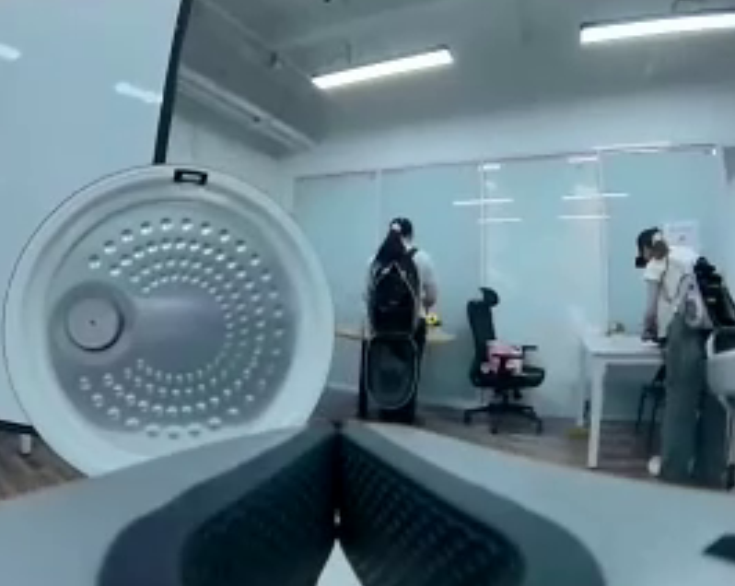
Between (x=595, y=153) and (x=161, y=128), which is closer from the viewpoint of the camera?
(x=161, y=128)

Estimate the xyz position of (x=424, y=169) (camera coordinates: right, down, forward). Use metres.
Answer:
(0.593, -1.242, 4.105)

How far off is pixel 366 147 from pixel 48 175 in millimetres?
4071

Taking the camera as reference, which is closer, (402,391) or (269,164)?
(402,391)

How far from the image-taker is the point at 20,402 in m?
0.251

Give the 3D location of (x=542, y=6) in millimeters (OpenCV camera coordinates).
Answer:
(1658, -2517, 3096)

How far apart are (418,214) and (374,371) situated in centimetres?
198.8

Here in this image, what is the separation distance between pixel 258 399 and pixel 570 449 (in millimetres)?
3075

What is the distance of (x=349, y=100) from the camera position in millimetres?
4482

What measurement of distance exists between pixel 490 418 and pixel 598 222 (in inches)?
76.27

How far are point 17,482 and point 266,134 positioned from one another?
3.795 metres

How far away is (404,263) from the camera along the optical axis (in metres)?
2.689

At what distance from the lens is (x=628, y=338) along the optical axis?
2.769 m

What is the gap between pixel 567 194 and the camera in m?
3.559

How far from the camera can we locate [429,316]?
124.22 inches

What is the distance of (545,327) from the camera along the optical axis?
11.882ft

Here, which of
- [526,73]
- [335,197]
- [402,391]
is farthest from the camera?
[335,197]

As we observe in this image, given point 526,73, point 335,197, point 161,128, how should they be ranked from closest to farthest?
1. point 161,128
2. point 526,73
3. point 335,197

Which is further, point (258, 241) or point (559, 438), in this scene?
point (559, 438)

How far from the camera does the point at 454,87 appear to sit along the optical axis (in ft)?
13.052

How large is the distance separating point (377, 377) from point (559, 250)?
208.7 cm

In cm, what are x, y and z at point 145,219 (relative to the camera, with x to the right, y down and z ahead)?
(-18.3, -5.6, 31.1)

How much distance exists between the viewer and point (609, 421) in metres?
3.308
